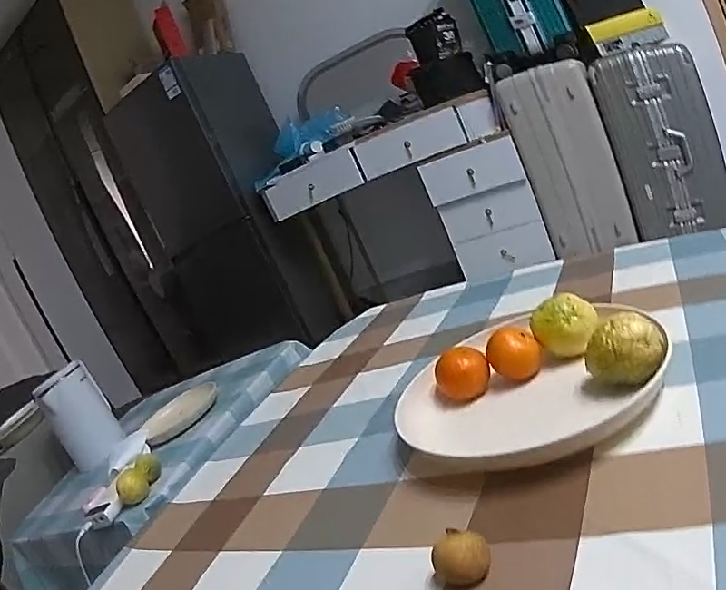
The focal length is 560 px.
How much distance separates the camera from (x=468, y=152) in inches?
75.32

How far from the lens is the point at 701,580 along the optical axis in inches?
7.00

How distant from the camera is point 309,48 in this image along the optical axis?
2.517m

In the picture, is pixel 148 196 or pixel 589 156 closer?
pixel 589 156

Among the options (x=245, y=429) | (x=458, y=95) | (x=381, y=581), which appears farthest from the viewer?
(x=458, y=95)

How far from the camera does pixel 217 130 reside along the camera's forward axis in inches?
90.32

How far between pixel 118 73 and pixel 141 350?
1565mm

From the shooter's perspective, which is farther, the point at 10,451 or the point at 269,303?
the point at 269,303

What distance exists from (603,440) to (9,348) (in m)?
3.806

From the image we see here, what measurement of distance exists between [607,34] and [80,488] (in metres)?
2.038

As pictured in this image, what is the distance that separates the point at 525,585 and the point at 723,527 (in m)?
0.099

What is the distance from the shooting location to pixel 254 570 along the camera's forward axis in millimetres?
331

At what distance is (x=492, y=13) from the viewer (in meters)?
1.744

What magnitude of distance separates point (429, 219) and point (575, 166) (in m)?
0.856

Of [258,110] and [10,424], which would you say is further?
[258,110]

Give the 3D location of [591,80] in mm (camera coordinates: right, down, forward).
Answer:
(717, -770, 1683)

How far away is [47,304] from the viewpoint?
10.600 feet

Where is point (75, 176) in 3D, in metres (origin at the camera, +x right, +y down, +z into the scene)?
(-1.563, -0.741, 2.742)

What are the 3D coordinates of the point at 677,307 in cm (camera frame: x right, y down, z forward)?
(26.4, -0.2, 42.3)

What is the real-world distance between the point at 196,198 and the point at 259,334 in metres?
0.698

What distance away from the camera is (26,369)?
10.598 feet

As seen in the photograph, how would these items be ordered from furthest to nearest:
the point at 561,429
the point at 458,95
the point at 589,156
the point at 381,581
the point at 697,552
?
the point at 458,95
the point at 589,156
the point at 561,429
the point at 381,581
the point at 697,552

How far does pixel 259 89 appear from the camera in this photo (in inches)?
105.08
